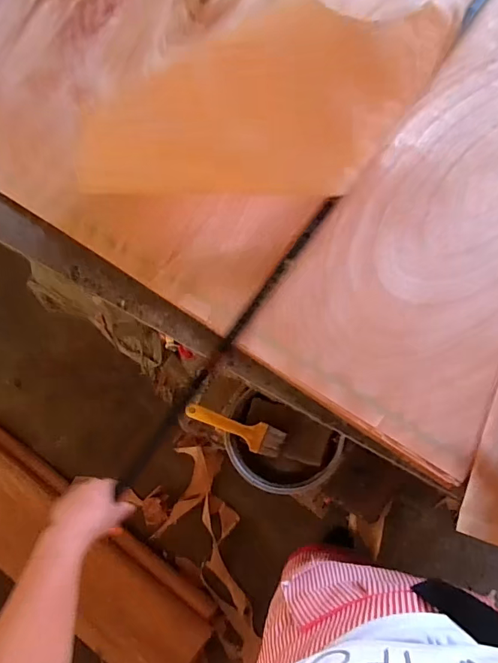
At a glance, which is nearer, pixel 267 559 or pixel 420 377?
pixel 420 377

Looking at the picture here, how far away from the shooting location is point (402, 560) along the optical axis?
1.175 metres

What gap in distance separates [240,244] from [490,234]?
13.79 inches

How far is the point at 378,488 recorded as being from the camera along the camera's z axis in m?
0.741

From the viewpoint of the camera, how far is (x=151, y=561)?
4.187ft

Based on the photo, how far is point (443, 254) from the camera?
0.697 metres

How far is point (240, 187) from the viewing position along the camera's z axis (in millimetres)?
761

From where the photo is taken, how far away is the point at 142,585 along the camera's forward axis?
4.107ft

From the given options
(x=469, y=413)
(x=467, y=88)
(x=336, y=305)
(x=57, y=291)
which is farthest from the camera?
(x=57, y=291)

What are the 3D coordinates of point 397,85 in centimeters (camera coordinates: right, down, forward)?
(18.7, -29.6, 68.6)

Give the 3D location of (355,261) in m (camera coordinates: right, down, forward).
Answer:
(0.149, -0.085, 0.701)

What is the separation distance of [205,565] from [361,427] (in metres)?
0.873

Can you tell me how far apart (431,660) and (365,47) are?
66.9 cm

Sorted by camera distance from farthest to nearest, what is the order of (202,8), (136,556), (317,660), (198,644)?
(136,556) → (198,644) → (202,8) → (317,660)

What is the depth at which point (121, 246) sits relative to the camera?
783 millimetres

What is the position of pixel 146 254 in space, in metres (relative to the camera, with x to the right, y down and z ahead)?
(-0.162, -0.105, 0.769)

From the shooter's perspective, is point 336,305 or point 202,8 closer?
point 336,305

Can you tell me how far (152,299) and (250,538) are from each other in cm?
82.0

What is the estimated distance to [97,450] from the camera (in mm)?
1731

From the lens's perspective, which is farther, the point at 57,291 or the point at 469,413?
the point at 57,291

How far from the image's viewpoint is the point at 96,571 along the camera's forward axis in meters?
1.282

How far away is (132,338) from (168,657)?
97.9 cm

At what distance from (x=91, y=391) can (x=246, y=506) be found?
32.84 inches
